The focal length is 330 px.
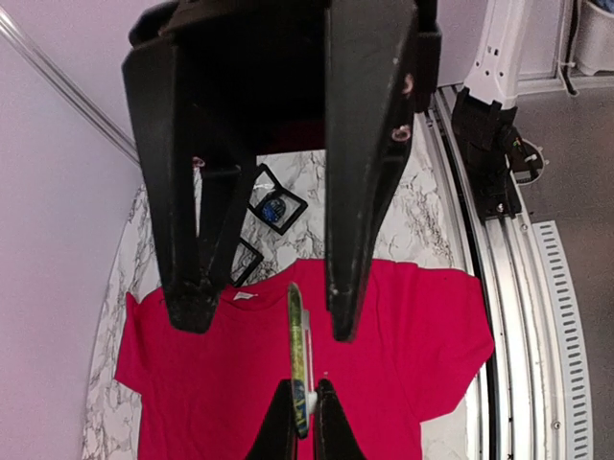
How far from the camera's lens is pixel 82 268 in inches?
23.57

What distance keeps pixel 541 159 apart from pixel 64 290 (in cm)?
92.5

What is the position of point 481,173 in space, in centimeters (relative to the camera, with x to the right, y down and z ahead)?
(27.2, -7.9, 45.0)

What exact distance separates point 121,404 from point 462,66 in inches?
36.50

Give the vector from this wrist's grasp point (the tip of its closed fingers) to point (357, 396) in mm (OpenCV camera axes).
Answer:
(66, 161, 275)

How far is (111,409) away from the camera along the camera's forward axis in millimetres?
486

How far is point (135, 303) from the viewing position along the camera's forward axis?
58.1cm

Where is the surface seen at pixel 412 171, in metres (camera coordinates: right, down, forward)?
(0.173, -0.087, 0.502)

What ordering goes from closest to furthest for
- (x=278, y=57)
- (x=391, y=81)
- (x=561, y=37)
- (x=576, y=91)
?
1. (x=391, y=81)
2. (x=278, y=57)
3. (x=561, y=37)
4. (x=576, y=91)

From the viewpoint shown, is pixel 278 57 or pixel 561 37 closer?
pixel 278 57

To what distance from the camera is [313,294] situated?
0.46 meters

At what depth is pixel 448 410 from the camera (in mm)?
314

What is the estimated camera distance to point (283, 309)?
0.46 metres

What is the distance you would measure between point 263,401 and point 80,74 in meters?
0.75

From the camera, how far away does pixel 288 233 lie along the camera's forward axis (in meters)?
0.53

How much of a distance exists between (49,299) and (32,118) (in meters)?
0.38

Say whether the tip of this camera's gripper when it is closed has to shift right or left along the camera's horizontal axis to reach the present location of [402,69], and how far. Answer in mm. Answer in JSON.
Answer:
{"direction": "right", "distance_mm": 21}

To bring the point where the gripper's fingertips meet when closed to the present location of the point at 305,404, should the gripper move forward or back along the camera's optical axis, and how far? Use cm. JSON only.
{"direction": "back", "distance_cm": 1.8}

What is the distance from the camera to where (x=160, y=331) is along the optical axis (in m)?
0.53

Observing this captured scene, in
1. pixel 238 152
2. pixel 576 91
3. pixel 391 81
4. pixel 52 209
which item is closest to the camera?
pixel 391 81

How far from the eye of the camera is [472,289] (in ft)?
1.29

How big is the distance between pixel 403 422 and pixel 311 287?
225 mm

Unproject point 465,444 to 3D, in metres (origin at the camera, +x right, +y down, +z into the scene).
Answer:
(0.188, 0.255, 0.290)

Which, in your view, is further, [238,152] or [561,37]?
[561,37]

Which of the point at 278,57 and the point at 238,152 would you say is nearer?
the point at 278,57

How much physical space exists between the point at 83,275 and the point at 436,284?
0.69 metres

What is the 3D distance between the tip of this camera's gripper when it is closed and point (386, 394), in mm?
320
